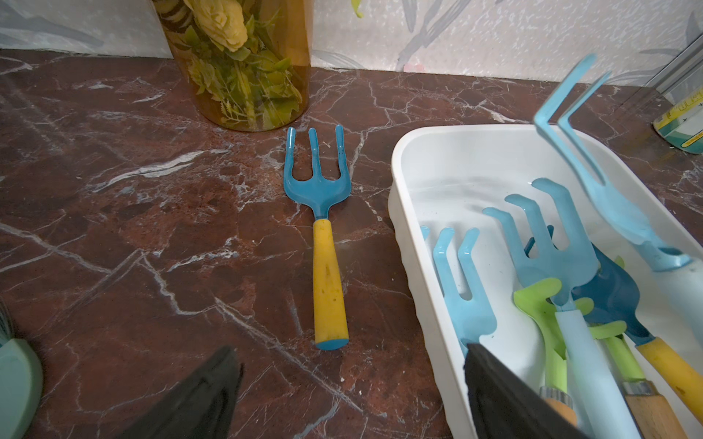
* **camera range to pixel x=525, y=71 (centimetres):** 48.4
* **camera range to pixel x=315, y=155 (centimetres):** 27.9
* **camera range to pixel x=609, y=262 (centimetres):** 23.9
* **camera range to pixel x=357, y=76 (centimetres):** 38.4
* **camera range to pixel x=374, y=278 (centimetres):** 22.7
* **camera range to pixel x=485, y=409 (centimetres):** 8.0
